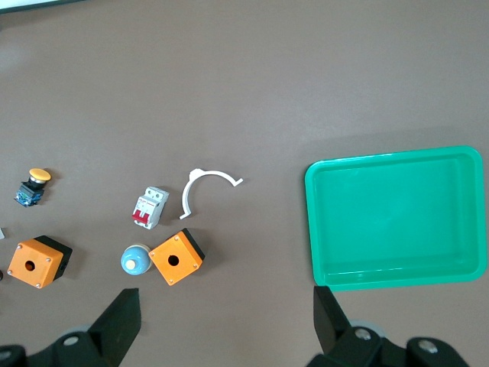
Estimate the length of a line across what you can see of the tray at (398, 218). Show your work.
Actual size: about 26.1 cm
Opposite edges: (392, 154), (403, 285)
Size in the image = sqrt((403 - 392)^2 + (285 - 154)^2) = 131 px
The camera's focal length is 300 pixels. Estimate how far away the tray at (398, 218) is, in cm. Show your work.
Depth = focal length * actual size / size in the image = 300 * 26.1 / 131 = 59.8 cm
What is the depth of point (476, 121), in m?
0.56
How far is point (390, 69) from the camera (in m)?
0.57
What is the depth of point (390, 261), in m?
0.60
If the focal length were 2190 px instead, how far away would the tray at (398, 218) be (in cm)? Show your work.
Depth = focal length * actual size / size in the image = 2190 * 26.1 / 131 = 436.3 cm
